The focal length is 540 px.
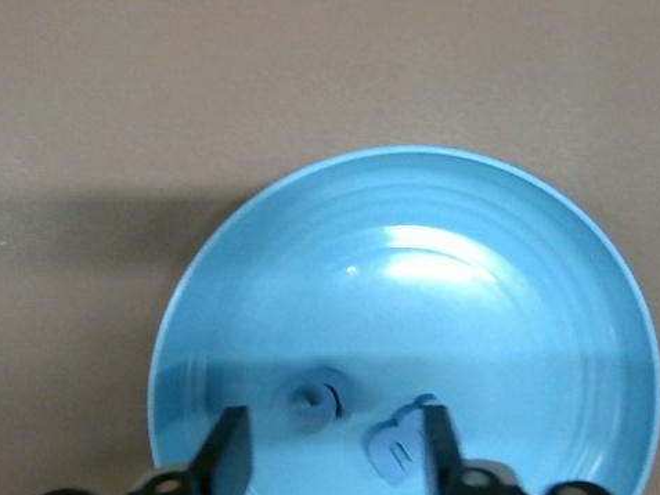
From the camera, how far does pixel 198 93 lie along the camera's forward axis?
219mm

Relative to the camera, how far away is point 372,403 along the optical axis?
221 millimetres

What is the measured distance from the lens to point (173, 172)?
0.724ft

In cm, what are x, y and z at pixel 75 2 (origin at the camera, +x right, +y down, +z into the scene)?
(-10.1, -9.8, 21.7)

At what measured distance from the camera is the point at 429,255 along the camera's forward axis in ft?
0.712

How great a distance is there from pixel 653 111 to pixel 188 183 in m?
0.198

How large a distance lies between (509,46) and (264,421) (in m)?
0.184

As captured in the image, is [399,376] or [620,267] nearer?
[620,267]

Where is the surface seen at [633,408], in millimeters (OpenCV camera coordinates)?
(120, 64, 205)

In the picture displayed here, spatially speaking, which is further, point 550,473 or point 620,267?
point 550,473

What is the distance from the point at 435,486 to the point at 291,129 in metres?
0.146

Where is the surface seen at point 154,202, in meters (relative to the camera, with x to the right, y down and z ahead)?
(-0.071, -0.018, 0.221)

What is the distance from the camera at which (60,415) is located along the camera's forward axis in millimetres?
227

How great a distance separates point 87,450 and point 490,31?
0.240 m

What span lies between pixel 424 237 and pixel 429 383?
61mm

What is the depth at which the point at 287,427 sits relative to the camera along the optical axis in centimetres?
22.0

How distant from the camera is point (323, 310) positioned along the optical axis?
219 mm

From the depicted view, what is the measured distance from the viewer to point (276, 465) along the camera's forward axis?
8.71 inches

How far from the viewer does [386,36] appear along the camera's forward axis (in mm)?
216

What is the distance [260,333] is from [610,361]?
142 millimetres
